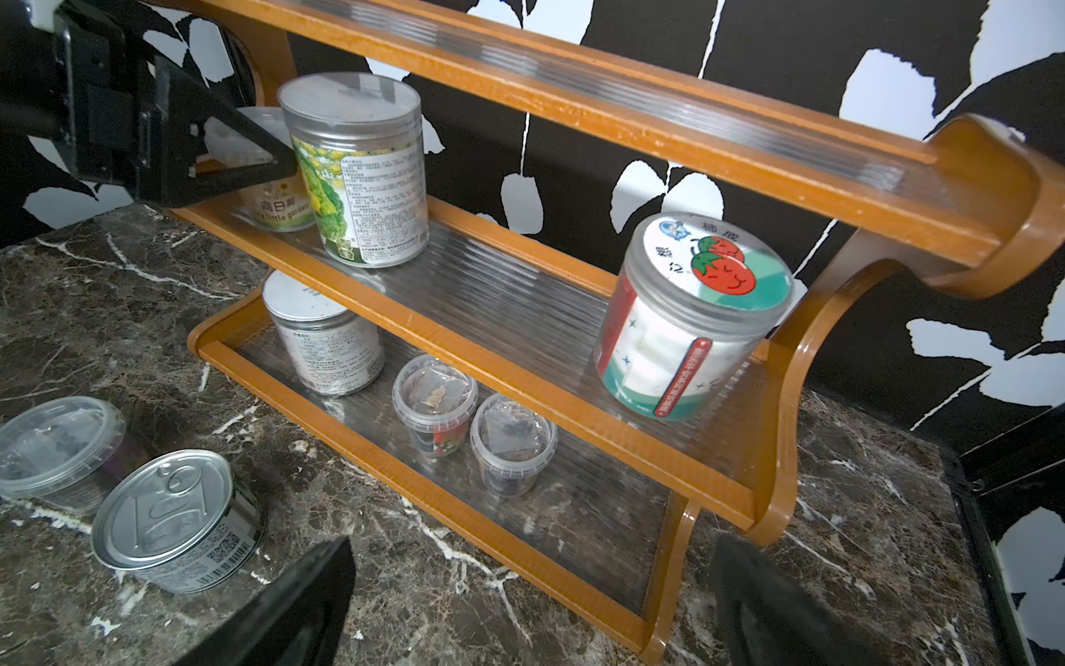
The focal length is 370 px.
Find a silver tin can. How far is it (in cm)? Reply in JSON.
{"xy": [179, 523], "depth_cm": 24.6}
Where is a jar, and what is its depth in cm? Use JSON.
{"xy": [700, 297], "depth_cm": 17.1}
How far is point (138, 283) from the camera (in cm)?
45.0
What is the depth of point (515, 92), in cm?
16.0
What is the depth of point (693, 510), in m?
0.300
